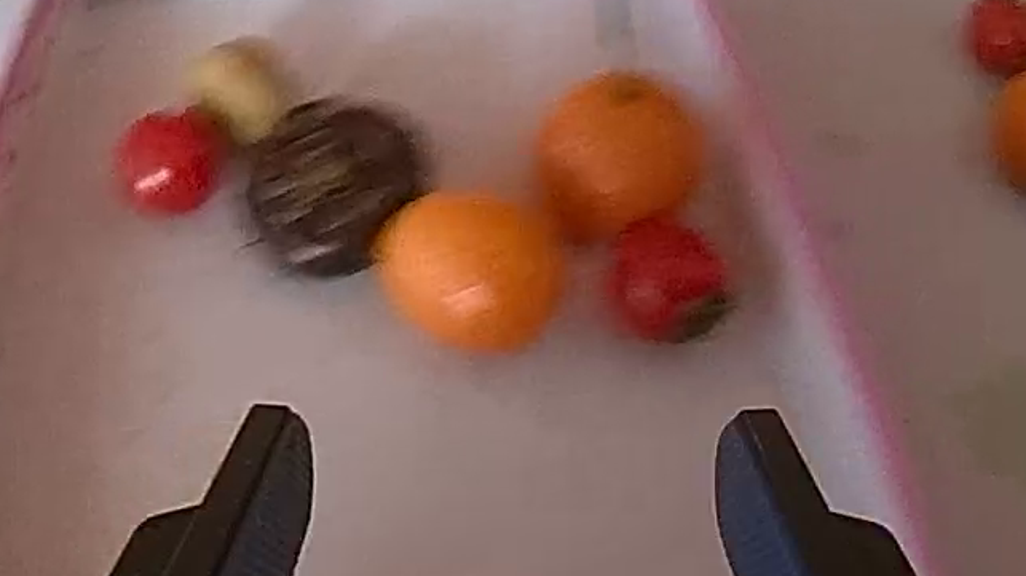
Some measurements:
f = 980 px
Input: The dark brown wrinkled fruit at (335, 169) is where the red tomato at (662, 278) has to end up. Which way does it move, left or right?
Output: left
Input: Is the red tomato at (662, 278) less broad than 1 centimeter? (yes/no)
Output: no
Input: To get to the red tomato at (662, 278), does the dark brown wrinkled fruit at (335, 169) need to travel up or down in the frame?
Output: down
